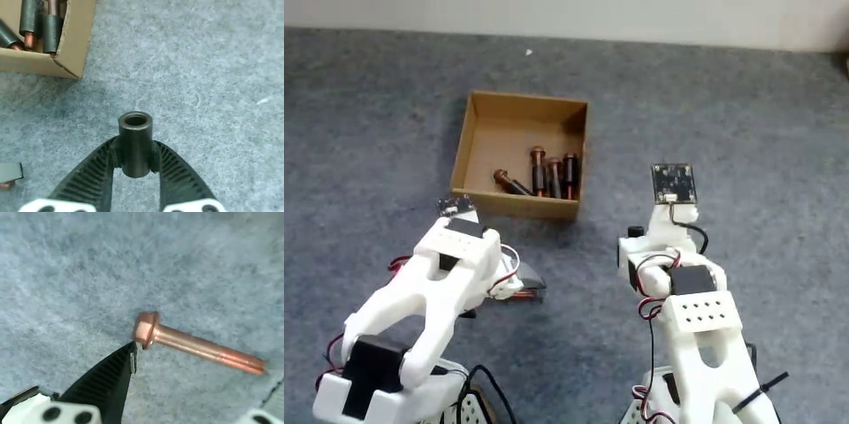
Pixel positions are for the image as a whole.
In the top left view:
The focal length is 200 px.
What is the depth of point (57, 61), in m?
0.14
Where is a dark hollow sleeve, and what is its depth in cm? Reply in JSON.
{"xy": [135, 137], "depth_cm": 10.6}
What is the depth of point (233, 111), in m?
0.17
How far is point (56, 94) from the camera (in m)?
0.18
